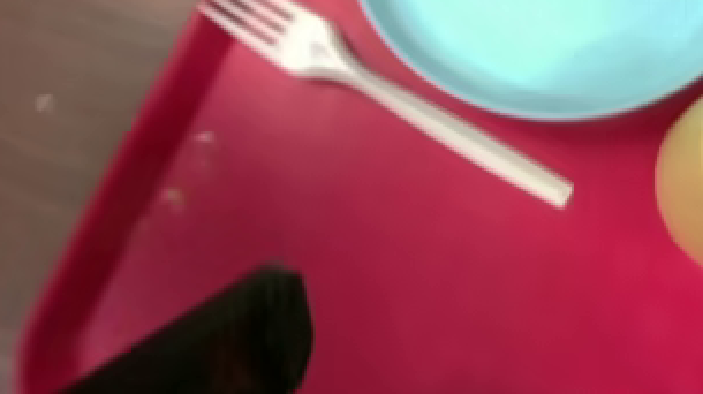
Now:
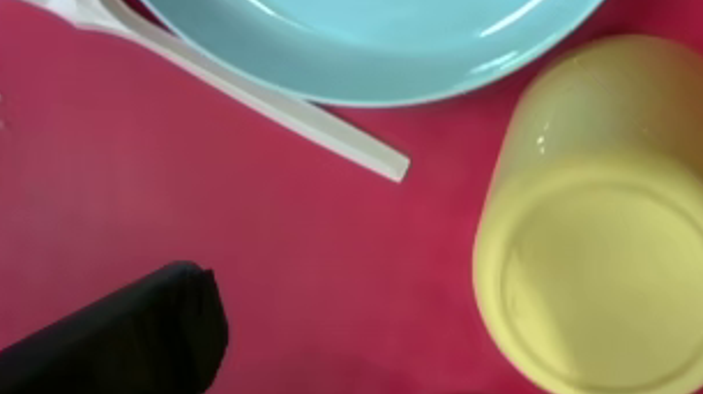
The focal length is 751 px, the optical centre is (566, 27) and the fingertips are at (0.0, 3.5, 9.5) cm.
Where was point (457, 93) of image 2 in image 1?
[624, 110]
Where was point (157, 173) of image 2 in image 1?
[340, 201]
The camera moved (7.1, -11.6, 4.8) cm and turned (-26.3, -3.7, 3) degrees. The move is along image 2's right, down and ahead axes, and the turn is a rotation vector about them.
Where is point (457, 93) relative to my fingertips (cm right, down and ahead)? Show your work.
Same point in image 1: (624, 110)
Lens distortion: small
Without the rotation = (624, 110) rotated by (26.3, 3.7, -3) degrees = (674, -252)
Parallax in y = -252 - 93 = -345 px
Pixels from centre = -252 - 27 = -279 px
Depth = (focal length * move down - pixels from centre * move ahead) / parallax = (751 * (-11.6) - (-279) * 4.8) / (-345) = (-8711.6 - (-1339.2)) / (-345) = -7372.4 / (-345) = 21.4 cm
Right of the camera = (x - centre x) * depth / focal length = (457 - 566) * 21.4 / 751 = -3.1 cm
Down from the camera = (y - centre y) * depth / focal length = (93 - 27) * 21.4 / 751 = 1.9 cm
From the fingertips = (right, down, depth) - fingertips = (-3.1, 1.9, 21.4) - (0.0, 3.5, 9.5) = (-3.1, -1.6, 11.9) cm
If I closed now, would that point be between the fingertips? no
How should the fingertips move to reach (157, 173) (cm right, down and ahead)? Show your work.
Same point in image 1: (340, 201)
Lens distortion: small
Without the rotation = (340, 201) rotated by (26.3, 3.7, -3) degrees = (393, -140)
Parallax in y = -140 - 173 = -313 px
Pixels from centre = -140 - 27 = -167 px
Depth = (focal length * move down - pixels from centre * move ahead) / parallax = (751 * (-11.6) - (-167) * 4.8) / (-313) = (-8711.6 - (-801.6)) / (-313) = -7910 / (-313) = 25.3 cm
Right of the camera = (x - centre x) * depth / focal length = (157 - 566) * 25.3 / 751 = -13.8 cm
Down from the camera = (y - centre y) * depth / focal length = (173 - 27) * 25.3 / 751 = 4.9 cm
From the fingertips = (right, down, depth) - fingertips = (-13.8, 4.9, 25.3) - (0.0, 3.5, 9.5) = (-13.8, 1.4, 15.8) cm
If I closed now, would that point be between the fingertips? no
